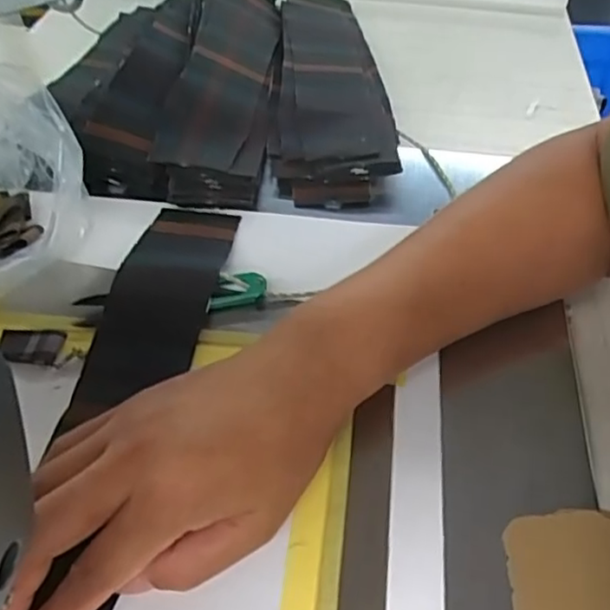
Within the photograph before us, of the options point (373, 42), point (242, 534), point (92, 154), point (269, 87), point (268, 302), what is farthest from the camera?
point (373, 42)

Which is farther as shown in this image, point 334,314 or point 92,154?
point 92,154

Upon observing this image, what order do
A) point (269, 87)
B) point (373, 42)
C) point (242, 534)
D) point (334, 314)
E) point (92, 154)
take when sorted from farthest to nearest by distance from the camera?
point (373, 42) → point (269, 87) → point (92, 154) → point (334, 314) → point (242, 534)

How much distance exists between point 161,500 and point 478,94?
44.5 centimetres

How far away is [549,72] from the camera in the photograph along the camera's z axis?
573 mm

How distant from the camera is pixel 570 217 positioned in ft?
1.069

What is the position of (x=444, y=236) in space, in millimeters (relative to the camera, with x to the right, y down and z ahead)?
(73, -36, 321)

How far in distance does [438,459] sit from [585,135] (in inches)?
8.17

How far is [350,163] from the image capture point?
1.418ft

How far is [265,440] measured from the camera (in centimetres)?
26.3

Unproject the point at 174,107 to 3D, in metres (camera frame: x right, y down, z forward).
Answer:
(-0.094, -0.145, 0.465)

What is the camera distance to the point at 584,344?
36.4cm

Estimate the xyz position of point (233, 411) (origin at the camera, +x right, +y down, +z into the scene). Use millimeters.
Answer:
(-29, 43, 266)

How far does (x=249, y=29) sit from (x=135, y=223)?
0.231m

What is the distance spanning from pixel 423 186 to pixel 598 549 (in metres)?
0.257

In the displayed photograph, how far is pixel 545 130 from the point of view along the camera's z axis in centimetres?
51.4

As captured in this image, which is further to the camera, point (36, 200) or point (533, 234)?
point (36, 200)

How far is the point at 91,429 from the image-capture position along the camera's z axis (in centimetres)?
28.0

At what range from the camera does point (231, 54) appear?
0.507 m

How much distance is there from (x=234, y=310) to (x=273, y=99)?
0.207m

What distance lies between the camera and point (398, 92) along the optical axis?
0.540 metres

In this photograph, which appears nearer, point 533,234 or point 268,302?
point 533,234

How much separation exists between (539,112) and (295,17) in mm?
240
